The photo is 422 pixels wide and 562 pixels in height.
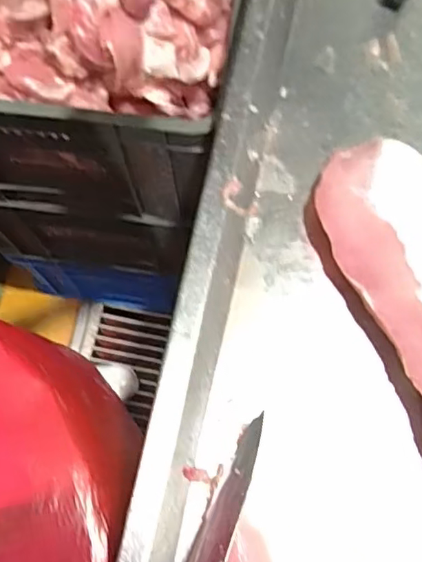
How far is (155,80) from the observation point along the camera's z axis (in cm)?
81.3

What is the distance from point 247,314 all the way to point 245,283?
0.106 feet

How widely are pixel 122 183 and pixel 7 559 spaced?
67.4 cm

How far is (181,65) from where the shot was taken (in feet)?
2.609

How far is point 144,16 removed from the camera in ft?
2.558

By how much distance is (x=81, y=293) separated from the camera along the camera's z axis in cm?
137.7

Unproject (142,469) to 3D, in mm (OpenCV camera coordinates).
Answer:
(-64, 174, 485)

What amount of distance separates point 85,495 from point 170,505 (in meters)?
0.112

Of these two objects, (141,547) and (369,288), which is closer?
(141,547)

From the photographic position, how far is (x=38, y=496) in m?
0.334

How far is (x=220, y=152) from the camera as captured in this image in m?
0.592

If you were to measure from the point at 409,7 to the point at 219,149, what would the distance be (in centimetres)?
28.1

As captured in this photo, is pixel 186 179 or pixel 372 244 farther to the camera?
pixel 186 179

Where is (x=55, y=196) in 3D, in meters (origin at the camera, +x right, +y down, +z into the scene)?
(-0.253, -0.128, 0.942)

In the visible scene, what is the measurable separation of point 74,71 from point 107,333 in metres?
0.760

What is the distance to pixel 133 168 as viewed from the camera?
848 millimetres

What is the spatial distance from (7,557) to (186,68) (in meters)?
0.672

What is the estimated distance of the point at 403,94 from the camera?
647 millimetres

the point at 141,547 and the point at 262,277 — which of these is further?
the point at 262,277

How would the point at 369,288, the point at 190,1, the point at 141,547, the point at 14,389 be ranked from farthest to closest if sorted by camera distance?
the point at 190,1 → the point at 369,288 → the point at 141,547 → the point at 14,389

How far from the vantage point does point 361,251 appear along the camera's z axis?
0.531 m

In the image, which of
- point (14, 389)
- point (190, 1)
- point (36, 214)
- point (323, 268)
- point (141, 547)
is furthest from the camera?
point (36, 214)

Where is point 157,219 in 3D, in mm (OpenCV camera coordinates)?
(-89, -94, 954)
